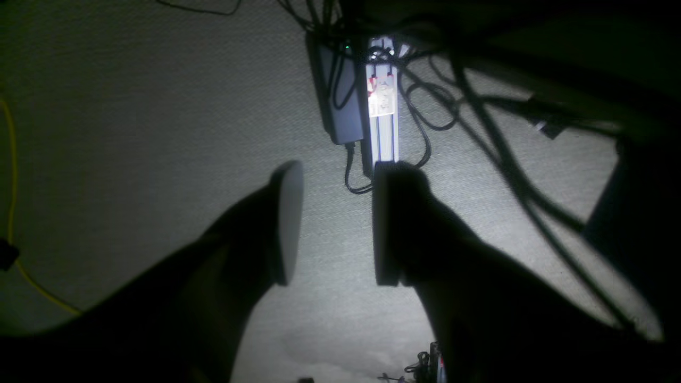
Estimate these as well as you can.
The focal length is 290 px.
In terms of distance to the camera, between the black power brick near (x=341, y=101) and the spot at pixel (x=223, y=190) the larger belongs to the spot at pixel (x=223, y=190).
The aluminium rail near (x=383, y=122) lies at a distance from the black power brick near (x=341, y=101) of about 0.101 m.
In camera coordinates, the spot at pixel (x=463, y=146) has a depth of 0.707 m.
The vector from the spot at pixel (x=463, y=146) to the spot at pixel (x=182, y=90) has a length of 0.637 m.
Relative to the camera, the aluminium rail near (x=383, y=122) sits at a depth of 0.616 m.
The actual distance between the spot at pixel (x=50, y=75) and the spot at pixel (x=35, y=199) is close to 0.328 m.
